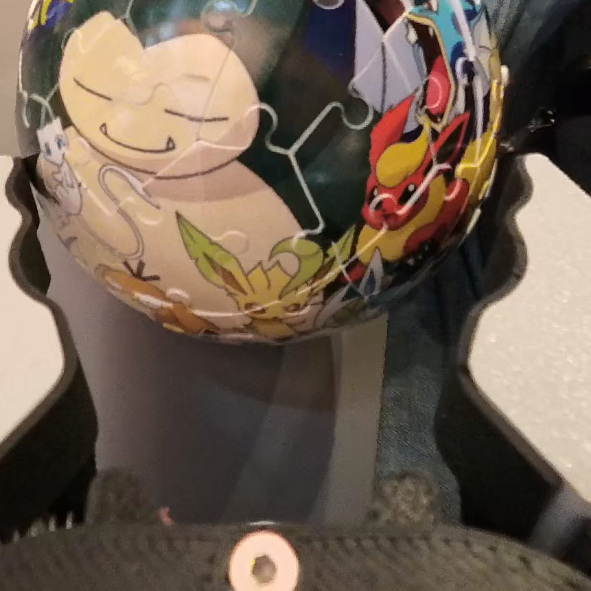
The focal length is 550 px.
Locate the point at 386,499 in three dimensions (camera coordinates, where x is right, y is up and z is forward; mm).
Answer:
(9, -20, 63)

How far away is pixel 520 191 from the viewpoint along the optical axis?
0.110 metres

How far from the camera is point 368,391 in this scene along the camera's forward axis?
0.219 metres

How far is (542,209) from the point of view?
0.332 ft

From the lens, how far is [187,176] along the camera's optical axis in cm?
9.6

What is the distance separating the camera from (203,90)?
0.090 metres

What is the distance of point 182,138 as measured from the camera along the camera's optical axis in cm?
9.3

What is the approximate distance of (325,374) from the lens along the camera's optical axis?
214mm

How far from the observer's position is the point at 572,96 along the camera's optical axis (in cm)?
23.9

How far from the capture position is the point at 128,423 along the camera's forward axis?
0.607ft
